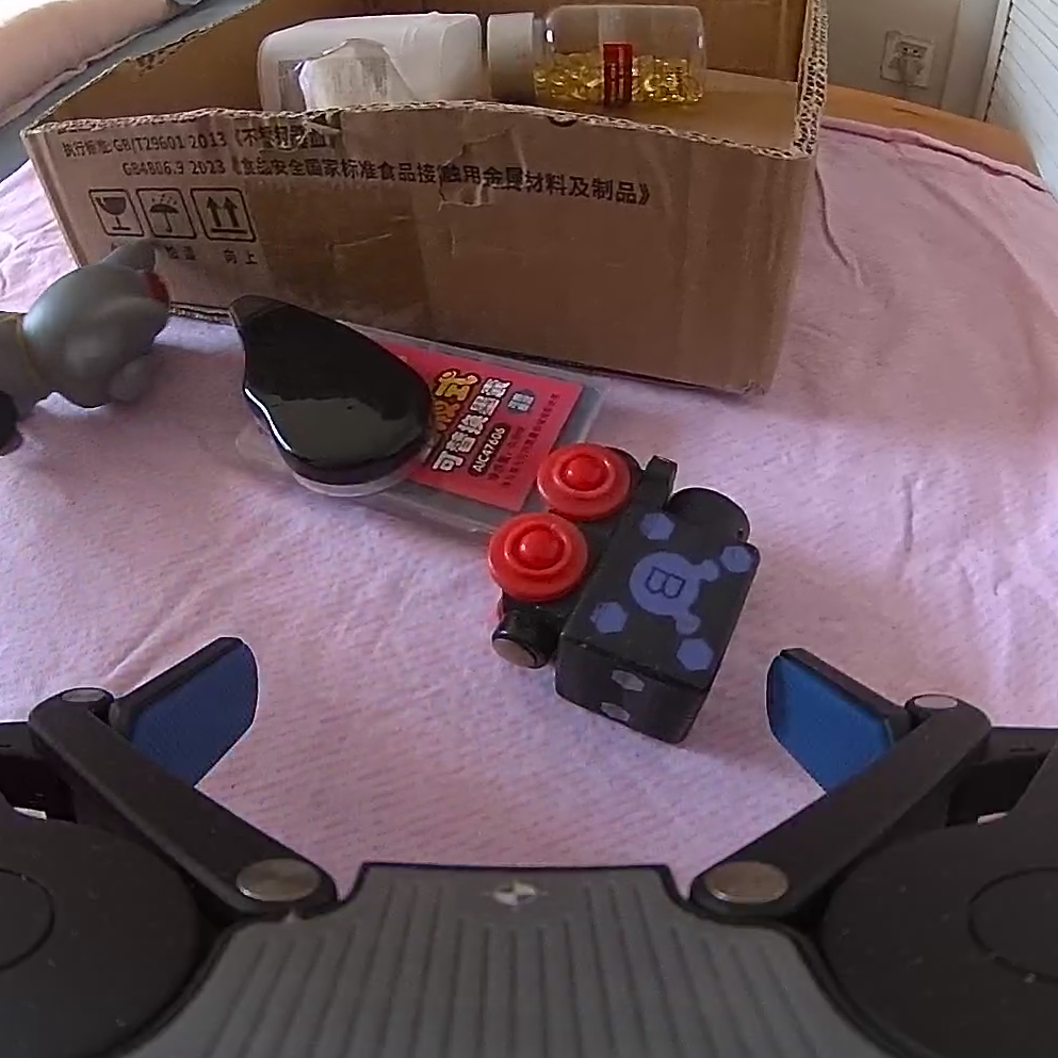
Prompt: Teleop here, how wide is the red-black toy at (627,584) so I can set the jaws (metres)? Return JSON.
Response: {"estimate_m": 0.049}

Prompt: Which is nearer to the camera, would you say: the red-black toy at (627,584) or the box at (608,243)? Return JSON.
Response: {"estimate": "red-black toy"}

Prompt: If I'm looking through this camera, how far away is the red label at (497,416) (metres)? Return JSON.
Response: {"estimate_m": 0.206}

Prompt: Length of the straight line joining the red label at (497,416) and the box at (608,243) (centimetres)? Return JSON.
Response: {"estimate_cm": 5.3}

